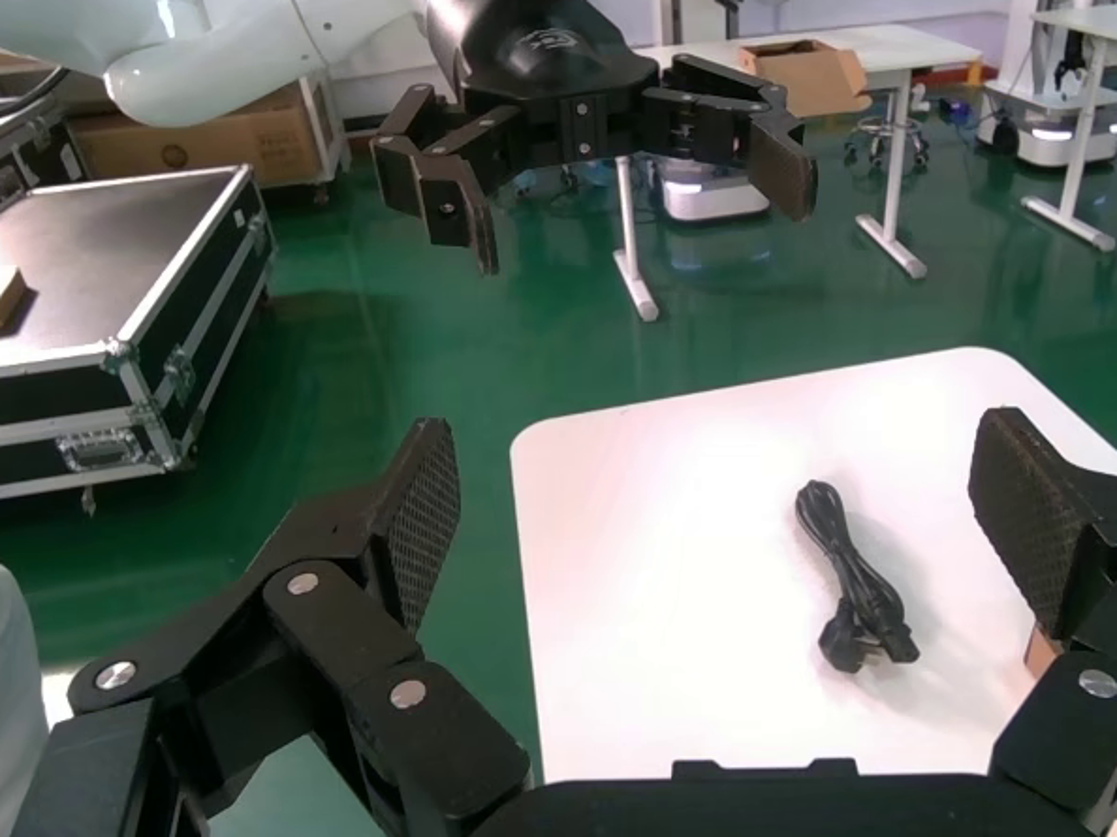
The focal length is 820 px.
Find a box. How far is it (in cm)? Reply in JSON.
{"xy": [260, 136], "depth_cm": 327.5}
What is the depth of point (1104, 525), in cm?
11.0
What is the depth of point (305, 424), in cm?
210.0
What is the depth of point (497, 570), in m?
1.63
